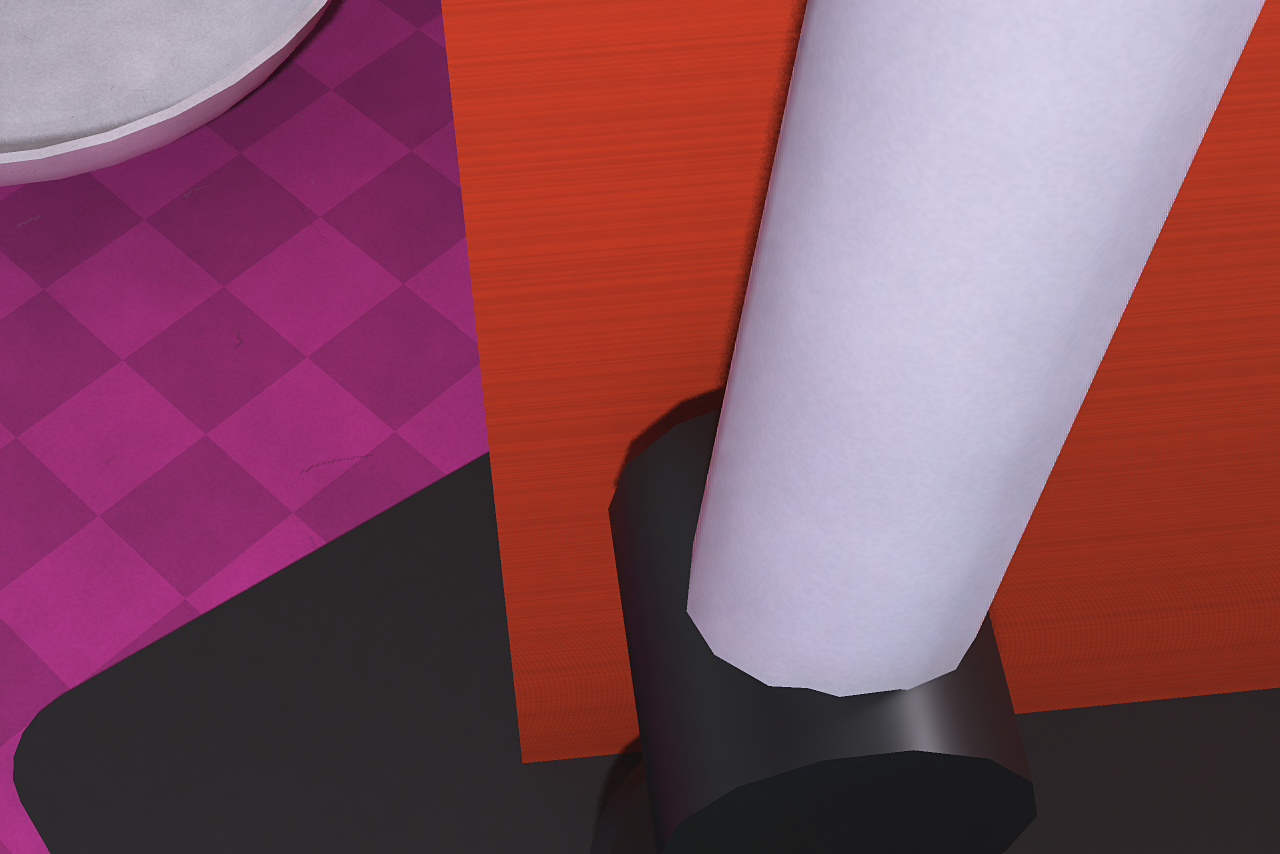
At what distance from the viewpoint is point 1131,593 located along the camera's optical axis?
1.251 ft

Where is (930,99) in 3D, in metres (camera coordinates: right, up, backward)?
(0.025, 0.029, -0.179)

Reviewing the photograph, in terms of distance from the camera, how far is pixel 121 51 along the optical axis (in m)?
0.523

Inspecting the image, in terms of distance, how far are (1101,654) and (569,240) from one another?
172mm

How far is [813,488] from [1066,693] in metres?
0.201

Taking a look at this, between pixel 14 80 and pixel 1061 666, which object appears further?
pixel 14 80

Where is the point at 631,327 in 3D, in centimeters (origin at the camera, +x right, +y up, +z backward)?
(-0.1, 1.5, -29.7)

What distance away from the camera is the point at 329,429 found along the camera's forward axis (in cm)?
46.1

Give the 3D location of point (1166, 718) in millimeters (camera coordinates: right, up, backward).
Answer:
(108, -60, -418)

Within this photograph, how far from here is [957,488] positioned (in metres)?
0.224

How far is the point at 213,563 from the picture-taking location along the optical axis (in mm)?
441

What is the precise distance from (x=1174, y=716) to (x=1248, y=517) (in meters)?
0.070

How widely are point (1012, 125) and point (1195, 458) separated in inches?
7.11

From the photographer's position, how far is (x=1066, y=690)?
41.2cm

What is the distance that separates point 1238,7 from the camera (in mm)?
172

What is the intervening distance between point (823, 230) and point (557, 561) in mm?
158

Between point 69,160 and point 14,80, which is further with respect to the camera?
point 14,80

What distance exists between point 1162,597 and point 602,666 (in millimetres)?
106

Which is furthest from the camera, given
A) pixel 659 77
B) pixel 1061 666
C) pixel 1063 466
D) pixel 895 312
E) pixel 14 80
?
pixel 14 80

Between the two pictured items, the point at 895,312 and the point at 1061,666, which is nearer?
the point at 895,312

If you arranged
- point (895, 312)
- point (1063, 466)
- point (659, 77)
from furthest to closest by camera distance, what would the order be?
point (1063, 466)
point (659, 77)
point (895, 312)

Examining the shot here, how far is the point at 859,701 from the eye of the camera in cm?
26.1

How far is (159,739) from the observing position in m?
0.415
